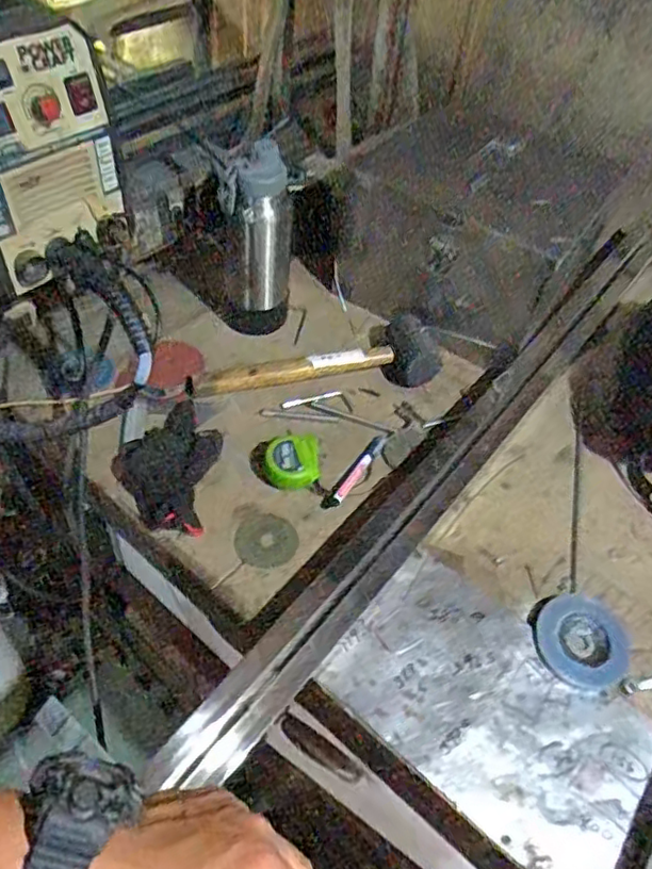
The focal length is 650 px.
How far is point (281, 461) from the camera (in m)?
0.750
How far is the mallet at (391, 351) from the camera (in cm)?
86.0
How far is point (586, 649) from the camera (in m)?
0.667
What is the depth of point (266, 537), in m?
0.724
